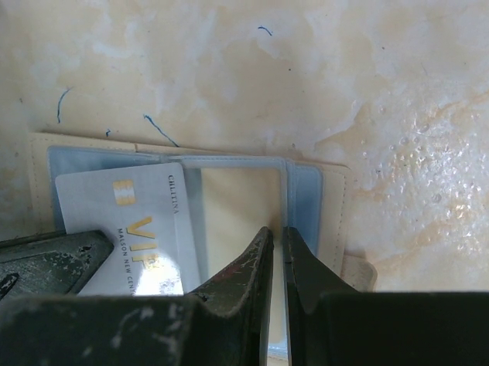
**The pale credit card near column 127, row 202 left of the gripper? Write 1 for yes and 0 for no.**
1

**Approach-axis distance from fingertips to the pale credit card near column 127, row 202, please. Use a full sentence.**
In the gripper's forward direction, the gap from the tips to the pale credit card near column 127, row 202 measures 15 millimetres.

